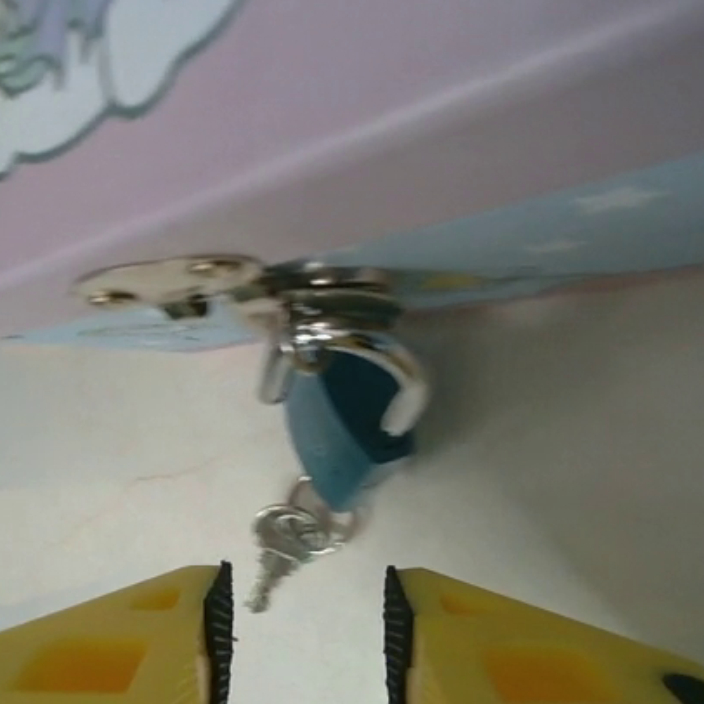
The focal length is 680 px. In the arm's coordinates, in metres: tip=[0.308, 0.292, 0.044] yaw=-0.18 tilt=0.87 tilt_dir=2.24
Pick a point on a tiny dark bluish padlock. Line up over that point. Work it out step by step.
Tiny dark bluish padlock: at (335, 408)
Where the gripper would land: (428, 563)
Error right in the picture ≈ 0.000 m
Error up in the picture ≈ 0.026 m
Picture right, in the arm's axes = (cos(yaw), sin(yaw)) = (cos(-0.18), sin(-0.18)) = (0.984, -0.179)
Picture up, in the arm's axes = (-sin(yaw), cos(yaw)) = (0.179, 0.984)
Move = error right × picture right + error up × picture up = 0.000 × (0.984, -0.179) + 0.026 × (0.179, 0.984) = (0.005, 0.026) m
Target = tip + move = (0.308, 0.292) + (0.005, 0.026) = (0.313, 0.318) m
Distance to move = √(0.005² + 0.026²) = 0.026 m
Lined up before moving (within 0.02 m)? 0.026 ≥ 0.02, so no
